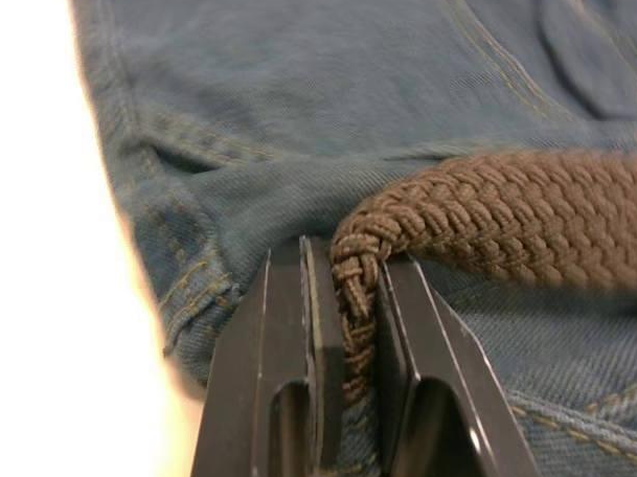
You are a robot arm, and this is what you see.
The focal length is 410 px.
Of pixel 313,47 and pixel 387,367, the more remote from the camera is pixel 313,47.
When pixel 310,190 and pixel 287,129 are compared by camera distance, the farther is pixel 287,129.
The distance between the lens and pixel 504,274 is 8.9 centimeters.
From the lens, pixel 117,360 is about 9.6 centimeters away.
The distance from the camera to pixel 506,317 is 9.2 centimeters.
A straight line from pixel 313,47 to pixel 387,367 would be 11.6 centimeters long.
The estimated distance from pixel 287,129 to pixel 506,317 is 7.7 centimeters.
